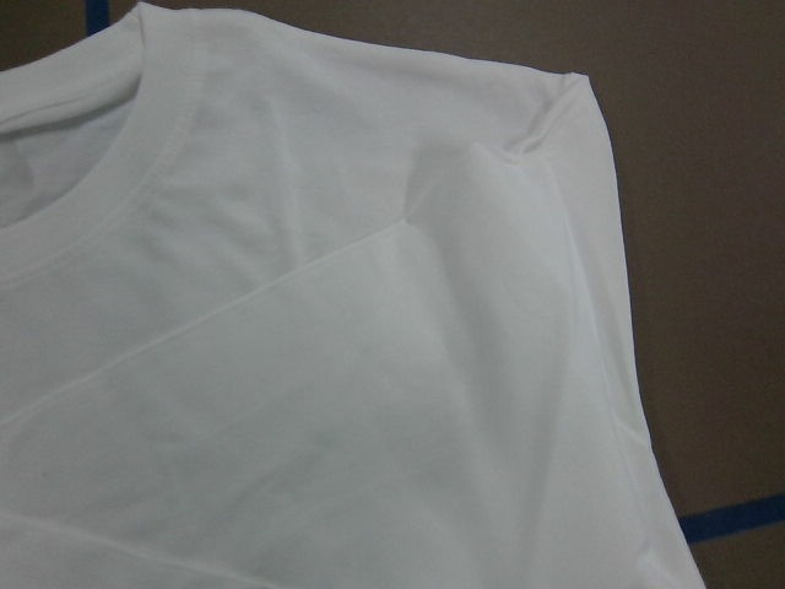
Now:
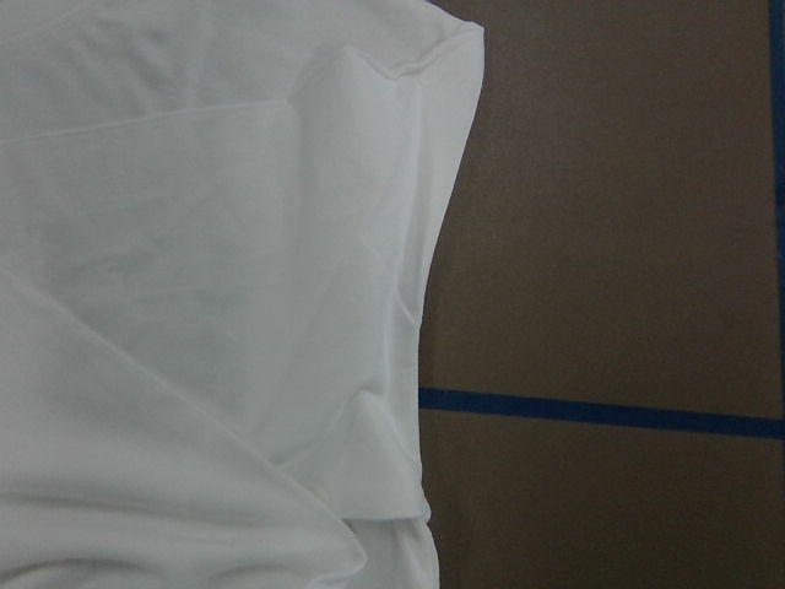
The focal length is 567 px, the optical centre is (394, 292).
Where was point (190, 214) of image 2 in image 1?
[344, 390]
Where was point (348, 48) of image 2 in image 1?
[452, 141]
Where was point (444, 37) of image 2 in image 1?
[552, 98]
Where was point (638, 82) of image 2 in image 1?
[769, 87]
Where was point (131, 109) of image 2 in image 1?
[237, 285]
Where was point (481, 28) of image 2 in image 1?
[585, 77]
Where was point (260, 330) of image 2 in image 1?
[474, 510]
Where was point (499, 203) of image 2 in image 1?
[680, 266]
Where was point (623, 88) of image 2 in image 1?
[757, 98]
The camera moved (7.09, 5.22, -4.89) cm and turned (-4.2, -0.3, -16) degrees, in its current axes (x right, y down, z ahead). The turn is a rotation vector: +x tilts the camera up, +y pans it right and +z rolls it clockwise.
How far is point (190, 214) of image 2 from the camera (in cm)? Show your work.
In image 1: (344, 390)
Lens distortion: small
Corrected for the turn = (344, 390) rotated by (4.2, 0.3, 16) degrees = (328, 331)
Shift in x = 328 − 190 = 138 px
Pixels from centre = 328 − 394 = -66 px
Depth = (focal length × move right − pixels from centre × move ahead) / shift = (567 × 7.09 − (-66) × (-4.89)) / 138 = (4020.03 − 322.74) / 138 = 3697.29 / 138 = 26.8 cm
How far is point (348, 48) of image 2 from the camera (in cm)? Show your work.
In image 1: (452, 141)
Lens distortion: small
Corrected for the turn = (452, 141) rotated by (4.2, 0.3, 16) degrees = (502, 119)
Shift in x = 502 − 348 = 154 px
Pixels from centre = 502 − 394 = 108 px
Depth = (focal length × move right − pixels from centre × move ahead) / shift = (567 × 7.09 − 108 × (-4.89)) / 154 = (4020.03 − (-528.12)) / 154 = 4548.15 / 154 = 29.5 cm
